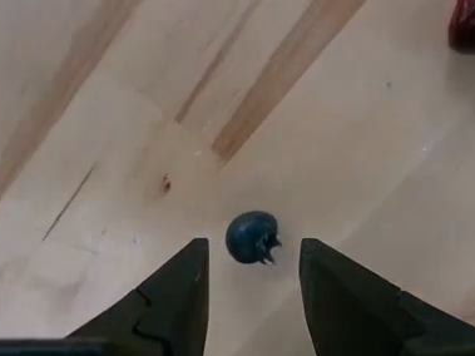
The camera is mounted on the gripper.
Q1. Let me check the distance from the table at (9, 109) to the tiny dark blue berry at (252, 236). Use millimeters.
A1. ~73 millimeters

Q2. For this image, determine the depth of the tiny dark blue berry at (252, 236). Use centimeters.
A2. Somewhere near 11.2 centimeters.

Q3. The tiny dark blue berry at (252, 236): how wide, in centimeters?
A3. That'd be about 1.5 centimeters.

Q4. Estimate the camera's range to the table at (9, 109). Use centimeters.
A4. Somewhere near 10.7 centimeters.

